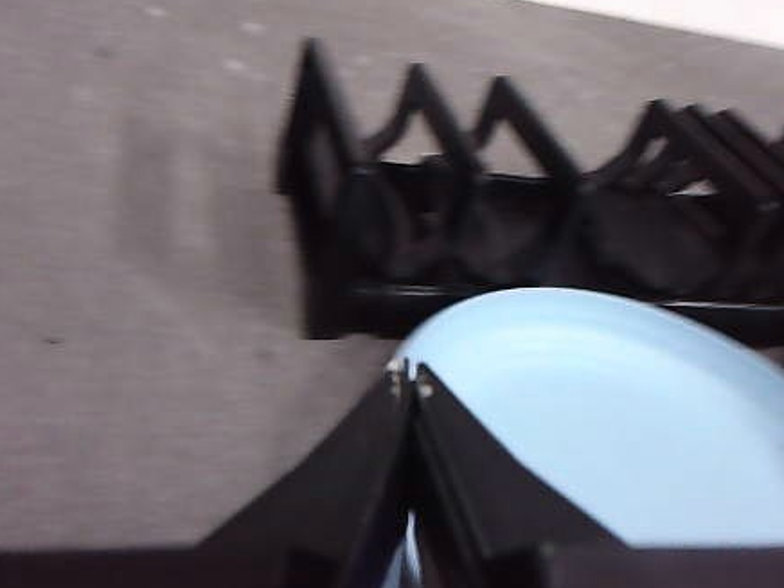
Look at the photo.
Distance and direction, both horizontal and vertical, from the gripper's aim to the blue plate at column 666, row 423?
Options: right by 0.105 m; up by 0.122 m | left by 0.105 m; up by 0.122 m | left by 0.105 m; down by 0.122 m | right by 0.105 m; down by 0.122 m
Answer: right by 0.105 m; down by 0.122 m
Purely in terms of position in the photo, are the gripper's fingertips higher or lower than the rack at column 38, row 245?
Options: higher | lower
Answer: lower
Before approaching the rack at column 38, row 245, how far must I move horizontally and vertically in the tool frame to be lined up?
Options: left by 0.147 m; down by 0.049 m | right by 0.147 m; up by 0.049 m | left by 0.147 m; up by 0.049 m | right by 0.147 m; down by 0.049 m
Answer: left by 0.147 m; down by 0.049 m
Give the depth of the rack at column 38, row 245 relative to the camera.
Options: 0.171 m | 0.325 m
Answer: 0.325 m
